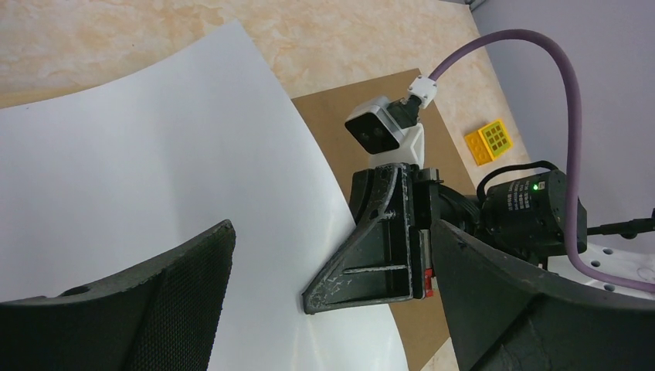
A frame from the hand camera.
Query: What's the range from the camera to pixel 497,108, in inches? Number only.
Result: 29.2
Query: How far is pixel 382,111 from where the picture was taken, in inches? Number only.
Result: 10.5
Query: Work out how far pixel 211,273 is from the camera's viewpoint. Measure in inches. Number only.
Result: 4.6
